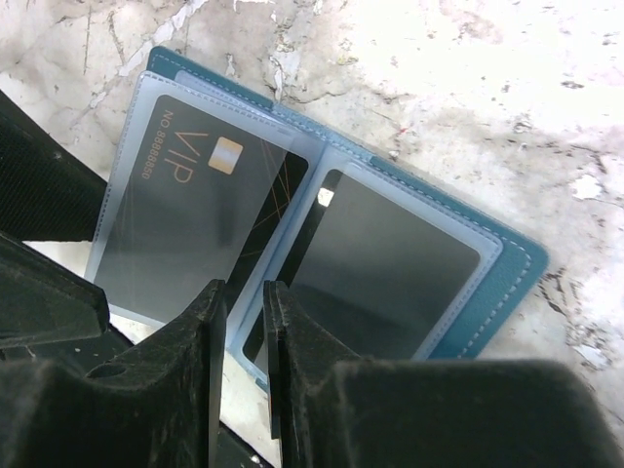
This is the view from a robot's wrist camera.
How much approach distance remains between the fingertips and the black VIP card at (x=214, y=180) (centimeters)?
2.7 cm.

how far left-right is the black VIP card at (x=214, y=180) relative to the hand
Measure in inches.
Left by 0.4 in.

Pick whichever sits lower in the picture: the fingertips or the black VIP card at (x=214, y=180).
The fingertips.

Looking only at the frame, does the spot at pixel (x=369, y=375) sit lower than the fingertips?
Yes.

